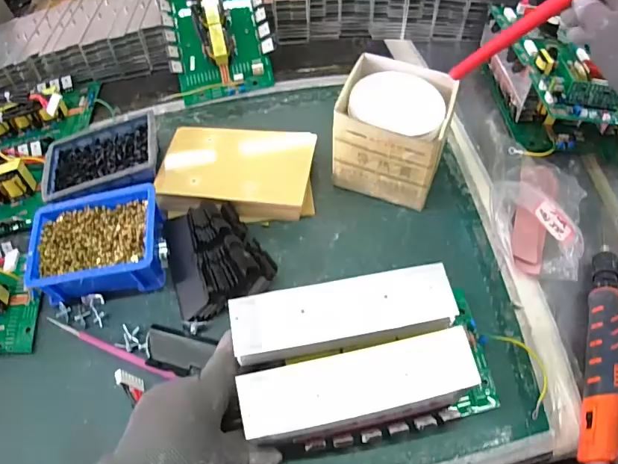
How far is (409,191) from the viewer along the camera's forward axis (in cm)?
46.7

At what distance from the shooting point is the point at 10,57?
1.928ft

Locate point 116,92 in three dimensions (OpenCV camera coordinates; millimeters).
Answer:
(-294, -220, 638)

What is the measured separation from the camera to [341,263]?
45.3 centimetres

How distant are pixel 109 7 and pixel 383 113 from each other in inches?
19.81

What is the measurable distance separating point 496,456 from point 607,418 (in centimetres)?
10.8

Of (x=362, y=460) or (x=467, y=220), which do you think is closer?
(x=362, y=460)

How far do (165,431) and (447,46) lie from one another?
0.66 m

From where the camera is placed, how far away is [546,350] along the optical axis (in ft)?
1.28

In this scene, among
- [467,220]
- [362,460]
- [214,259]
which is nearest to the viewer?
[362,460]

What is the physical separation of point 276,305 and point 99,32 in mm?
512

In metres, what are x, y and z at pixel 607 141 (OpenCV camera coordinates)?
(0.422, -0.144, 0.550)

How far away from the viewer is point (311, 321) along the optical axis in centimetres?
33.4

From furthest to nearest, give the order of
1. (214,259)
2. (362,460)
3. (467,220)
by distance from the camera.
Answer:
(467,220)
(214,259)
(362,460)

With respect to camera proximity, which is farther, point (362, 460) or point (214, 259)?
point (214, 259)

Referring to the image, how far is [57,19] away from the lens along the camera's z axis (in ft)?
2.07

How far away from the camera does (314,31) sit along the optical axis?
649 mm

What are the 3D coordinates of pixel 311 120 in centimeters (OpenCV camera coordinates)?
(0.2, -14.1, 57.0)

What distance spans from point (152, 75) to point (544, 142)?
56.4 cm

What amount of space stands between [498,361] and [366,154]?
0.24 metres

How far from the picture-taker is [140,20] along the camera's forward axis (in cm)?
58.8

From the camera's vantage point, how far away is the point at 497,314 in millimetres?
419
